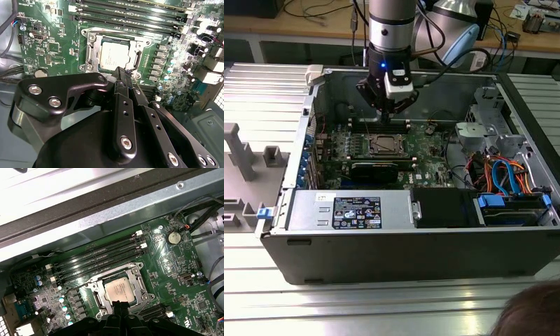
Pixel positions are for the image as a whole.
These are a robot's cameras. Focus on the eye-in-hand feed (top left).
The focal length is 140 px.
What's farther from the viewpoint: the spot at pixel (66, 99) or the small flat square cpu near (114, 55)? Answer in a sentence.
I'd go with the small flat square cpu near (114, 55).
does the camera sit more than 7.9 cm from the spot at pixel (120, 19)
yes
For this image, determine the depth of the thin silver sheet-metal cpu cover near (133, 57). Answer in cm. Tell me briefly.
Close to 21.0 cm.
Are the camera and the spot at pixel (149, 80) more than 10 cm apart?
yes
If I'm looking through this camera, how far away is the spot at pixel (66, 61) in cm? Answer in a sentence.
The camera is 22.2 cm from the spot at pixel (66, 61).
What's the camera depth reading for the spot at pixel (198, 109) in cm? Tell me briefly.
Roughly 23.7 cm from the viewpoint.
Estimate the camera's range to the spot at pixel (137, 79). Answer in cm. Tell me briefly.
Depth: 23.7 cm.
